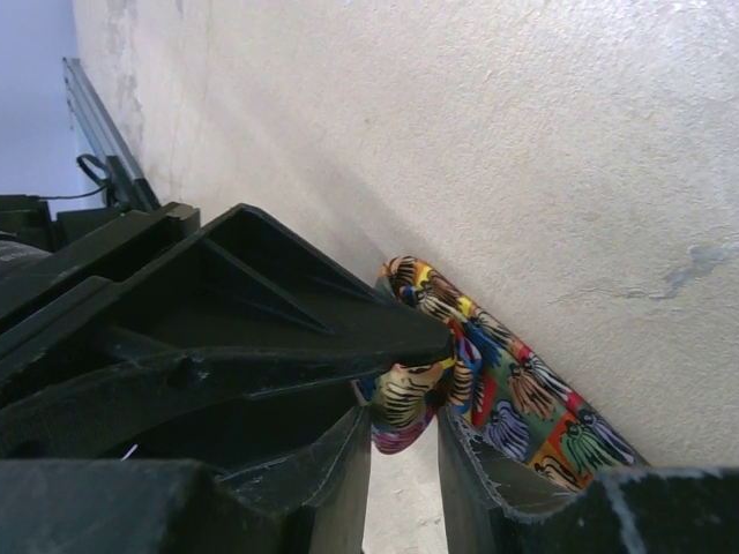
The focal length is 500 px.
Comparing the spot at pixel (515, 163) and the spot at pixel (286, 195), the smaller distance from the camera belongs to the spot at pixel (515, 163).
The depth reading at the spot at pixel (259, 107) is 264 millimetres.
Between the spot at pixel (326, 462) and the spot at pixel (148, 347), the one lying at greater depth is the spot at pixel (148, 347).
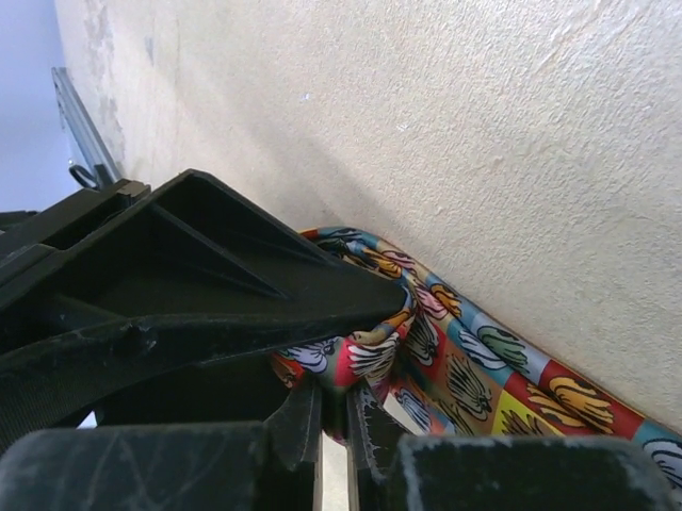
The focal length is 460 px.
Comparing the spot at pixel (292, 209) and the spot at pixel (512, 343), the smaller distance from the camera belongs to the spot at pixel (512, 343).
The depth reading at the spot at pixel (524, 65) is 103 millimetres.
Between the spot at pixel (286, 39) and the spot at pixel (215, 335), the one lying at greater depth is the spot at pixel (286, 39).
